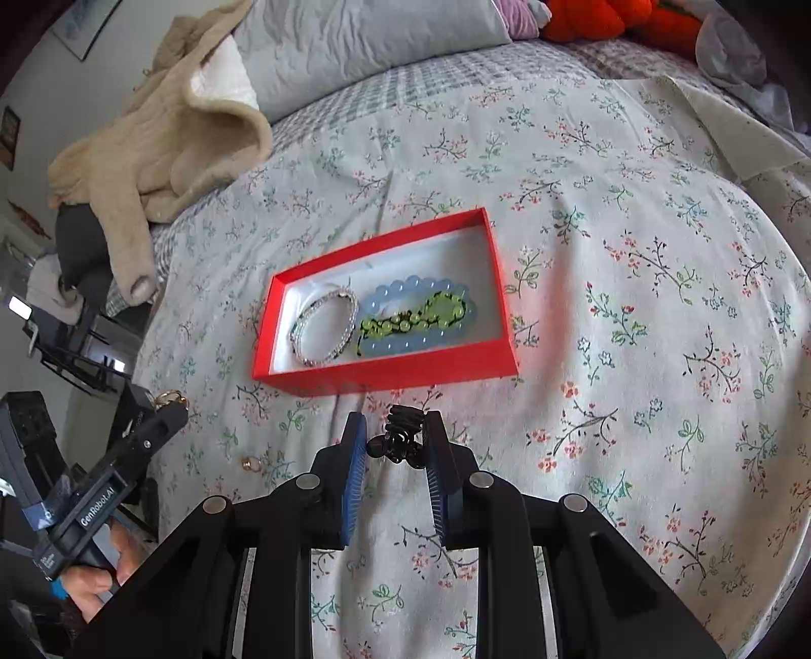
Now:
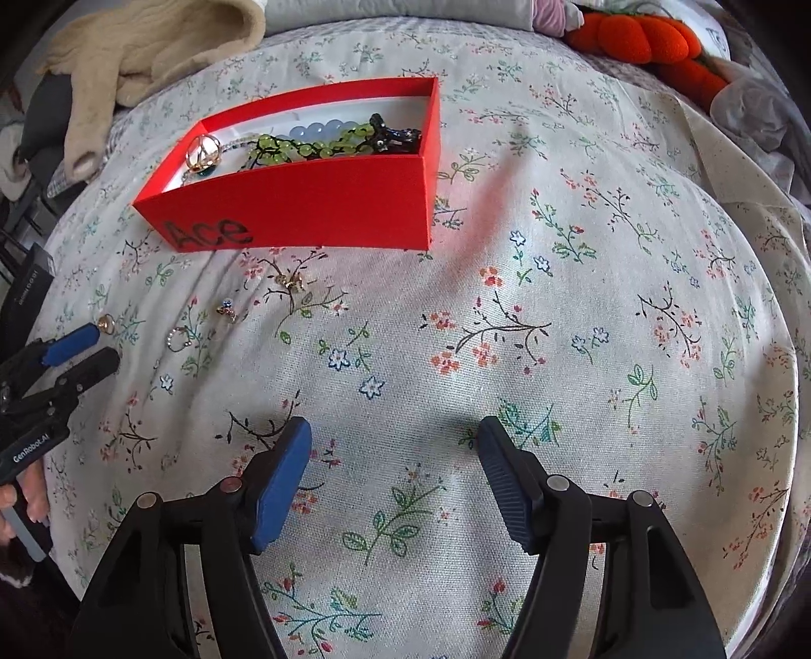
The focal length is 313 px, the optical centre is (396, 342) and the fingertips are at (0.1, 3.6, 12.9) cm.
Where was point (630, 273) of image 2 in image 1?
[676, 334]
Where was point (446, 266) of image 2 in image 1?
[535, 385]
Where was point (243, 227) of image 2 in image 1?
[363, 383]
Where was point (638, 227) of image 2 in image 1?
[678, 276]
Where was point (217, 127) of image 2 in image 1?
[292, 280]
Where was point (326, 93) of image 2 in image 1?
[389, 239]
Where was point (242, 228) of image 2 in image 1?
[361, 384]
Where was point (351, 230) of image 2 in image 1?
[455, 372]
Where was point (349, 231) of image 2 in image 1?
[455, 373]
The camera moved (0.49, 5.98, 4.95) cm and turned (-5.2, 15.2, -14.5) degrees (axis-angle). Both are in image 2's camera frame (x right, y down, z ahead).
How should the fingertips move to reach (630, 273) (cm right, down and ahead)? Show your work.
In image 1: (676, 334)
Lens distortion: too large to triangulate
Depth by eye ~ 13.5 cm
Right of the camera ~ 13.1 cm
Down from the camera ~ -3.8 cm
Offset = (right, down, depth) - fingertips = (13.1, -3.8, 13.5) - (0.1, 3.6, 12.9) = (13.0, -7.4, 0.6) cm
Is that point where the fingertips would close? no
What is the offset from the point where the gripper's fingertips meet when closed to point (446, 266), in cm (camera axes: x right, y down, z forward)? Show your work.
In image 1: (535, 385)
Lens distortion: too large to triangulate
Depth by eye ~ 14.2 cm
Right of the camera ~ 2.4 cm
Down from the camera ~ -3.6 cm
Offset = (right, down, depth) - fingertips = (2.4, -3.6, 14.2) - (0.1, 3.6, 12.9) = (2.3, -7.2, 1.3) cm
Is that point where the fingertips would close? no
